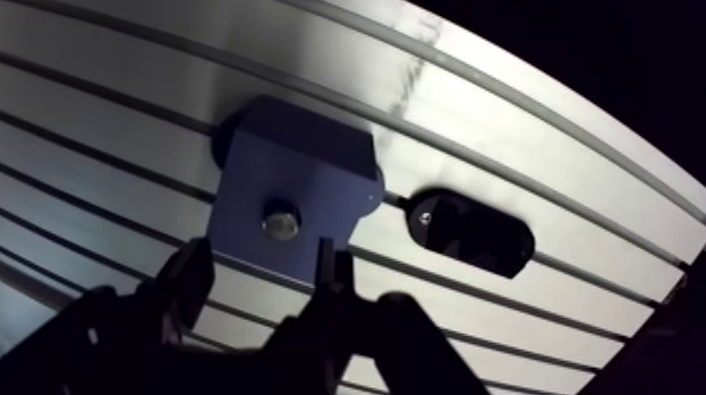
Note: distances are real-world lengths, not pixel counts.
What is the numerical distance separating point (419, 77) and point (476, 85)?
37 mm

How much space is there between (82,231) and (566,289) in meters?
0.416

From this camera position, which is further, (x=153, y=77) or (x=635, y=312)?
(x=635, y=312)

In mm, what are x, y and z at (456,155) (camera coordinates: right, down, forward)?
(69, -28, 286)

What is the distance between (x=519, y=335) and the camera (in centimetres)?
36.0

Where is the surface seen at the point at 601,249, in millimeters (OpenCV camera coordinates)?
(206, 42, 315)

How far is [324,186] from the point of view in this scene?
0.216 meters

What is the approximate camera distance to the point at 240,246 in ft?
0.765

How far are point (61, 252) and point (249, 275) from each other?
0.599ft

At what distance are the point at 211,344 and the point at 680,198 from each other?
1.461 ft

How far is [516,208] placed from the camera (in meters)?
0.299

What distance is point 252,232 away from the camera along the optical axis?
0.229 m

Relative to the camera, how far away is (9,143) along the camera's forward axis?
27.6 centimetres

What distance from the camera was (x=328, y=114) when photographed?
270 mm

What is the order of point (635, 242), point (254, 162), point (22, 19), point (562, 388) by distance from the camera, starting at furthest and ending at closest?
point (562, 388) → point (635, 242) → point (22, 19) → point (254, 162)

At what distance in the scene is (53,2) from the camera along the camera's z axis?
9.11 inches

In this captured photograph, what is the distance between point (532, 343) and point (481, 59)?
0.265 metres

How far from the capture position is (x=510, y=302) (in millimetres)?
347

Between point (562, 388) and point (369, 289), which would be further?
point (562, 388)

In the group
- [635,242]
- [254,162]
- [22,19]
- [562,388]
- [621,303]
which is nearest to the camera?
[254,162]

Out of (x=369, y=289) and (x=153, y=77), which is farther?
(x=369, y=289)

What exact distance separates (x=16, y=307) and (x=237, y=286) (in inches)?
10.56

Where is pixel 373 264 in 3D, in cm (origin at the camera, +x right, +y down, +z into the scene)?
(1.5, 5.0, 32.4)
